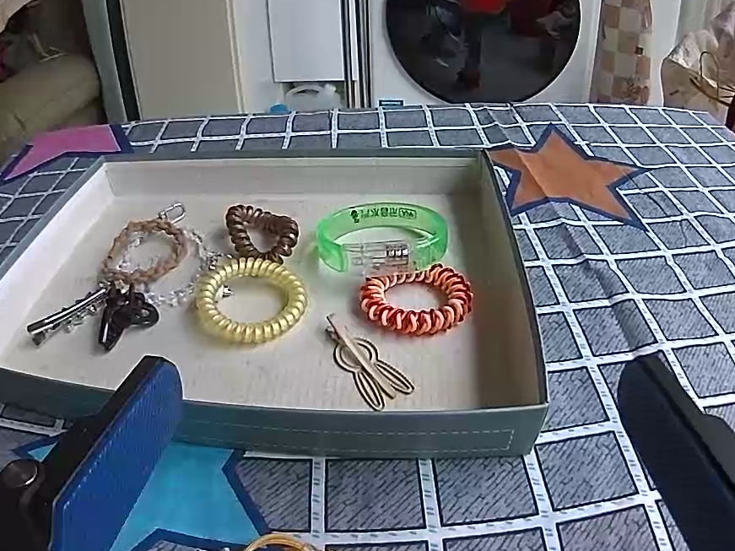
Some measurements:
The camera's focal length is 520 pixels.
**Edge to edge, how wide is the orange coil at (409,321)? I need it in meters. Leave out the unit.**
0.055

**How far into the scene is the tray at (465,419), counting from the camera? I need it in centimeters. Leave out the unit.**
17.8

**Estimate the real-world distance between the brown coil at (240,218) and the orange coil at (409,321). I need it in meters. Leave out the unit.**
0.127

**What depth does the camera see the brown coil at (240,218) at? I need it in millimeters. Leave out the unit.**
305

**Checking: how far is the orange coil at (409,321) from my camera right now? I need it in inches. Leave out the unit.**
9.7

